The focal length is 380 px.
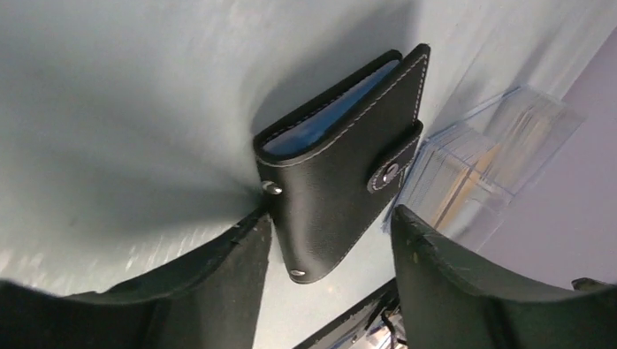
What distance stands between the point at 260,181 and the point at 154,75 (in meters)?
0.061

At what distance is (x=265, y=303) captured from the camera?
8.47 inches

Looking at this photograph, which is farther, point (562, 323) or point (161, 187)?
point (161, 187)

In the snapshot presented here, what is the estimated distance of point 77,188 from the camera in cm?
8.7

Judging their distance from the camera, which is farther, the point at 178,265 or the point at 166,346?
the point at 178,265

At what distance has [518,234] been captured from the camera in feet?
2.497

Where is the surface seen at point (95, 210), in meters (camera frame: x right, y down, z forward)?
(-0.051, 0.009, 0.094)

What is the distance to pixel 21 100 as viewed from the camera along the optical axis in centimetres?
6.8

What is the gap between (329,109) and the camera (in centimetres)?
12.7

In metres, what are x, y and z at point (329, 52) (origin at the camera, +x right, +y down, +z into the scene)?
(0.007, -0.038, 0.119)

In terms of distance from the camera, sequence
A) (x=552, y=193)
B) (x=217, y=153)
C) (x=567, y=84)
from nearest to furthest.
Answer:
(x=217, y=153) → (x=567, y=84) → (x=552, y=193)

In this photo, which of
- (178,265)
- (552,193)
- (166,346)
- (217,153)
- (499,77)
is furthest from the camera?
(552,193)

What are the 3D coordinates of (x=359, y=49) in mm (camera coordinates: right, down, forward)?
(18, -43, 129)

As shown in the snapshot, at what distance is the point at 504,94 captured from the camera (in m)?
0.318

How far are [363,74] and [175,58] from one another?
7.2cm

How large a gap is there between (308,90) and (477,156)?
158 millimetres

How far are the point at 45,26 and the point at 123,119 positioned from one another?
0.95 inches

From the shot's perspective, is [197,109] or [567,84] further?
[567,84]

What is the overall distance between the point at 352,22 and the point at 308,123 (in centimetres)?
3.4

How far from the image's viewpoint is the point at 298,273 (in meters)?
0.180

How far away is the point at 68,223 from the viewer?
0.299ft

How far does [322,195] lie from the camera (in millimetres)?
141

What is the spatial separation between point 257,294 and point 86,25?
0.100 metres
